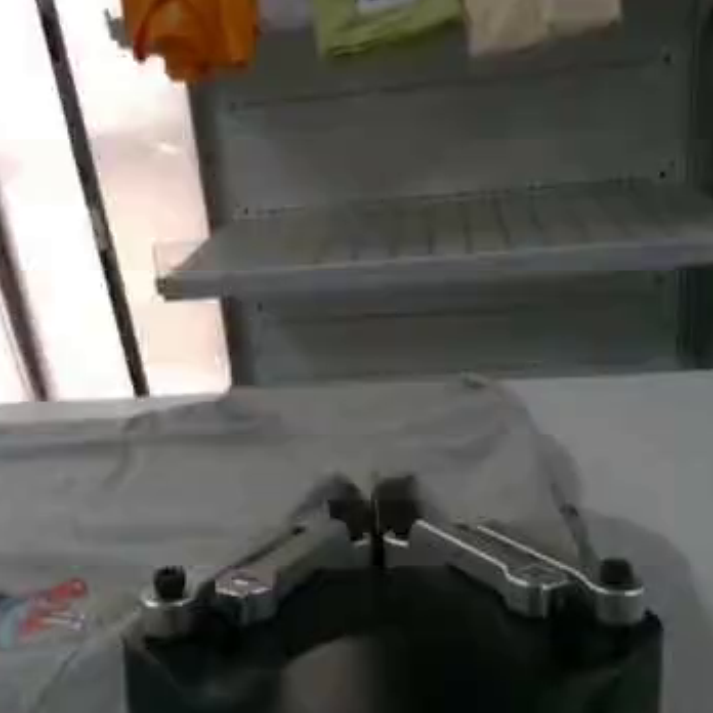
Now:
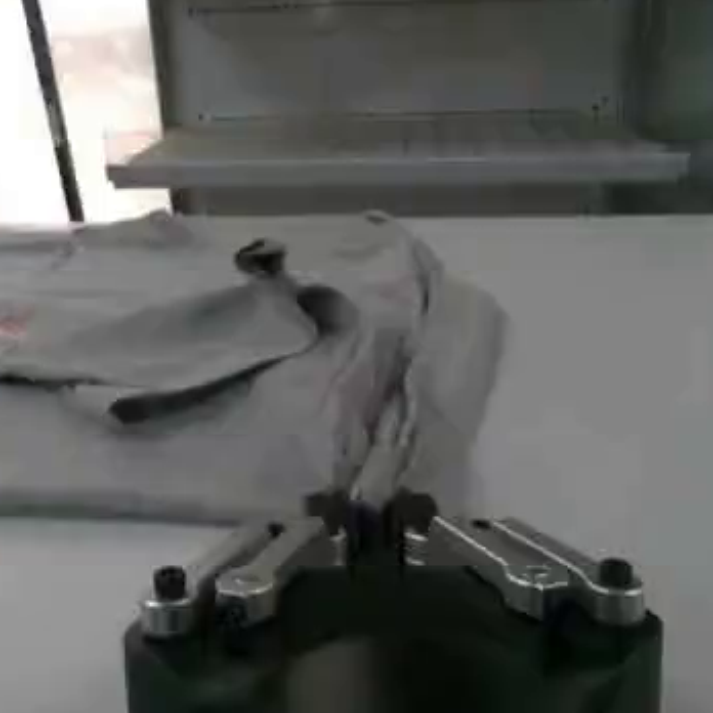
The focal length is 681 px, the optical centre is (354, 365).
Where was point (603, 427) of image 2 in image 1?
out of view
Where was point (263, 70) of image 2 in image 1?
[308, 160]
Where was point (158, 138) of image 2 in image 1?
[206, 238]
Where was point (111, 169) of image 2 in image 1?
[161, 281]
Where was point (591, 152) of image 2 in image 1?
[674, 233]
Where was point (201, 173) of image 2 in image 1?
[254, 281]
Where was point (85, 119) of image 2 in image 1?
[128, 216]
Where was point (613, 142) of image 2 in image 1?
[695, 217]
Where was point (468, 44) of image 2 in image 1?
[522, 119]
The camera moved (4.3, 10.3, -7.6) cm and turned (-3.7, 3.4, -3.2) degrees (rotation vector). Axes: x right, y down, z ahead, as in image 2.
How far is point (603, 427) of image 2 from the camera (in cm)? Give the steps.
Match in image 1: out of view, so can't triangulate
Depth: about 27.7 cm
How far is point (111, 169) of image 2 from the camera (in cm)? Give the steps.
Match in image 1: (161, 281)
Lens distortion: small
Without the rotation = (161, 281) rotated by (3.7, -3.4, 3.2) degrees = (121, 222)
Disparity in y = 222 - 169 = 53 px
Pixels from centre = 222 - 365 = -143 px
Depth = (focal length * move down - pixels from centre * move ahead) / disparity = (681 * 10.3 - (-143) * (-7.6)) / 53 = (7014.3 - 1086.8) / 53 = 5927.5 / 53 = 111.8 cm
